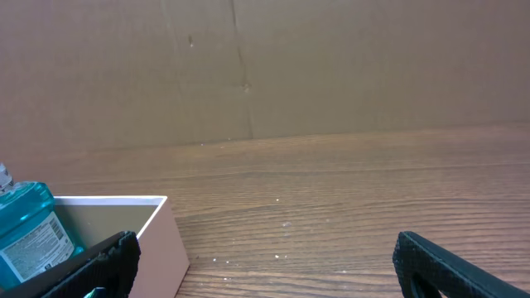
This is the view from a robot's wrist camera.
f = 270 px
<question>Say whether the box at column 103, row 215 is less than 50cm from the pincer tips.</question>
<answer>Yes.</answer>
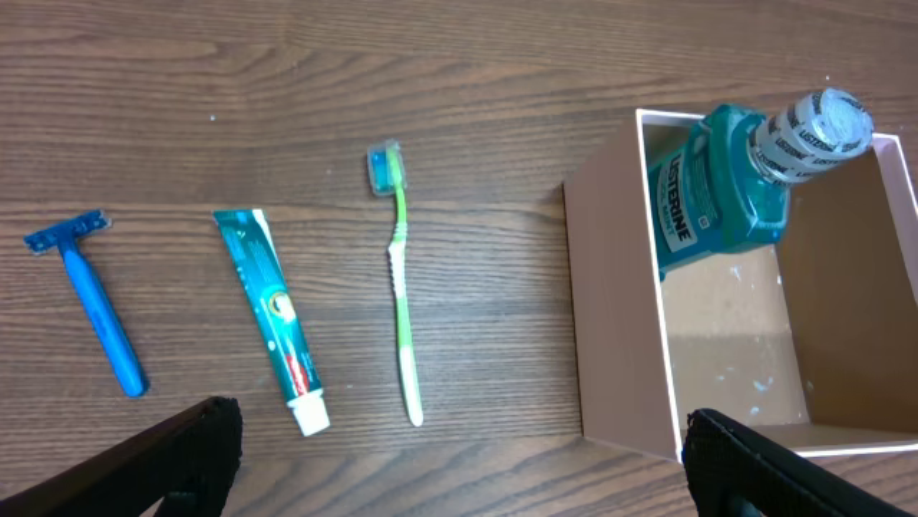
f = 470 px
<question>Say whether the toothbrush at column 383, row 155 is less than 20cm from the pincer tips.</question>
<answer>No.</answer>
